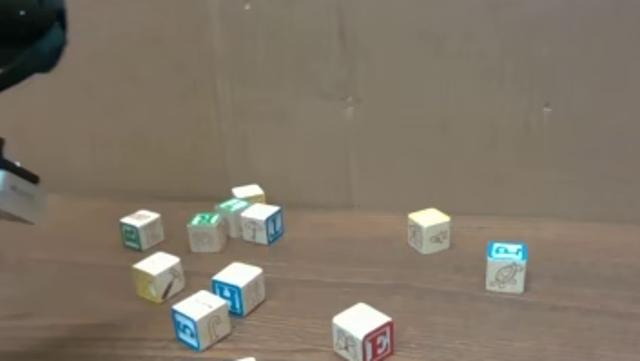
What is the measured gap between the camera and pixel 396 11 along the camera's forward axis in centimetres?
57.8

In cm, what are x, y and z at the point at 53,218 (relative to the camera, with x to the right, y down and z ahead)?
(-31.9, 4.6, 69.4)

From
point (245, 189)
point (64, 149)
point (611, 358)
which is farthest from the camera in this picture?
point (64, 149)

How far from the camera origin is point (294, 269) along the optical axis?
1.764 feet

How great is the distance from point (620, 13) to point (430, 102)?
179 mm

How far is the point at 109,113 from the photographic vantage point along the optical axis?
719mm

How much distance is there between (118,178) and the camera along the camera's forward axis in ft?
2.468

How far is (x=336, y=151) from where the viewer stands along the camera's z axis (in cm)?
64.5

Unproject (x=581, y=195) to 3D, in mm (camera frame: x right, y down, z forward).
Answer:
(258, 15, 588)

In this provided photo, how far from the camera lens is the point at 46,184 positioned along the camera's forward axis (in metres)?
0.798

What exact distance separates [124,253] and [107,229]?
7.3 cm

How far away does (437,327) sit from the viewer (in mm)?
437

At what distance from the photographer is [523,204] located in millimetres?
607

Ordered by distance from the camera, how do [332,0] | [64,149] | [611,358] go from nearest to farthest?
[611,358] < [332,0] < [64,149]

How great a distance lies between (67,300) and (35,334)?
5.2cm

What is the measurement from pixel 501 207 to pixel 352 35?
0.762 feet

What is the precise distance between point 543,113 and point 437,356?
11.12 inches

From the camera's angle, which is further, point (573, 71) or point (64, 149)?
point (64, 149)

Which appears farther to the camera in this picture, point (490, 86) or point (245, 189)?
point (245, 189)

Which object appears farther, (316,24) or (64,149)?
(64,149)

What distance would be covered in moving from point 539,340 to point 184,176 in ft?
1.502

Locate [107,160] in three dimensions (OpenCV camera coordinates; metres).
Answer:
(-0.270, -0.025, 0.747)

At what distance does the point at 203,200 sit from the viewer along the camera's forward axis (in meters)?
0.718
